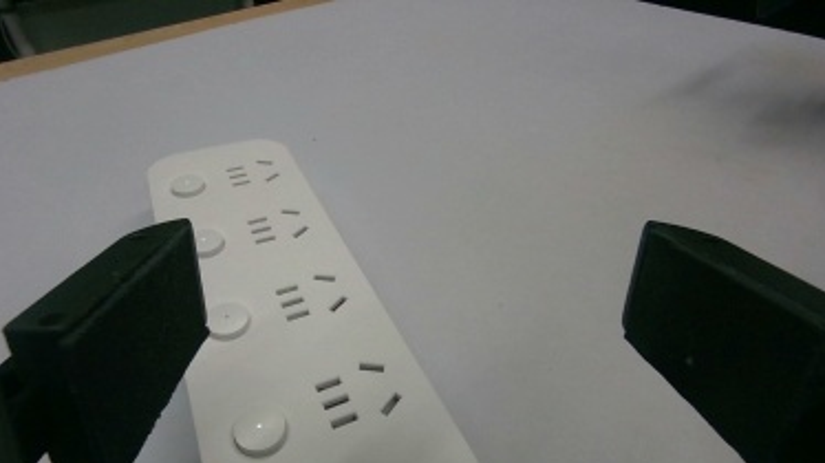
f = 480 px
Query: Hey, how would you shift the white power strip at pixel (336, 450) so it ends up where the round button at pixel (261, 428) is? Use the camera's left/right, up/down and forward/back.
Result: left: 2.1 centimetres; up: 0.5 centimetres; forward: 0.2 centimetres
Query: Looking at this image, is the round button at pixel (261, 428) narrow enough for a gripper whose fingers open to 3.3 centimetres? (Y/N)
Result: Y
